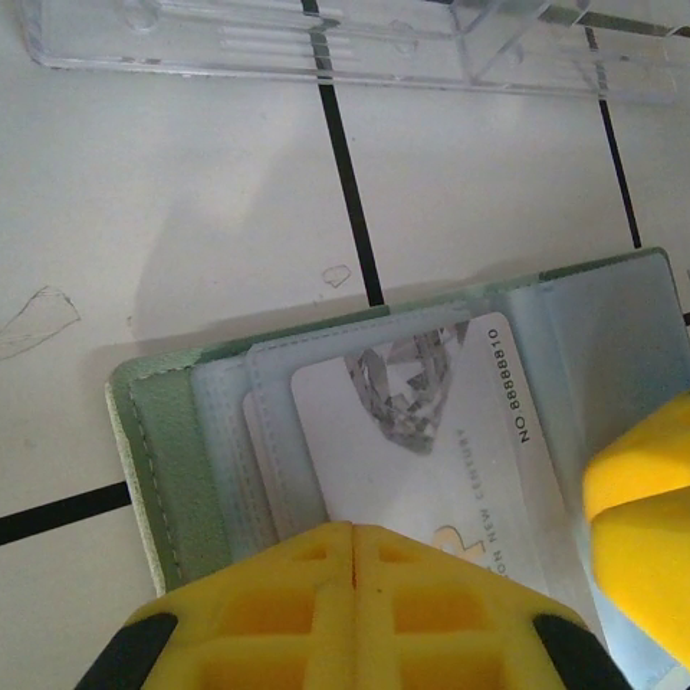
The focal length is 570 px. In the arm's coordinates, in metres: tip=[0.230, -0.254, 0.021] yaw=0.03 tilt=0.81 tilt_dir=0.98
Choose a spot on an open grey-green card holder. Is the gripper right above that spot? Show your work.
Open grey-green card holder: at (168, 446)
Spot straight below the gripper: (305, 542)
Gap right in the image: about -0.027 m
Gap up in the image: about 0.017 m
Image right, in the arm's axes = (cos(yaw), sin(yaw)) = (cos(0.03), sin(0.03)) = (1.000, 0.030)
Image up, in the arm's axes = (-sin(yaw), cos(yaw)) = (-0.030, 1.000)
Move = gap right * image right + gap up * image up = -0.027 * (1.000, 0.030) + 0.017 * (-0.030, 1.000) = (-0.028, 0.016) m
New position = tip + move = (0.230, -0.254) + (-0.028, 0.016) = (0.202, -0.238) m
Length of the move = sqrt((-0.028)^2 + 0.016^2) = 0.032 m
Lined up (within 0.02 m)? 0.032 >= 0.02, so no
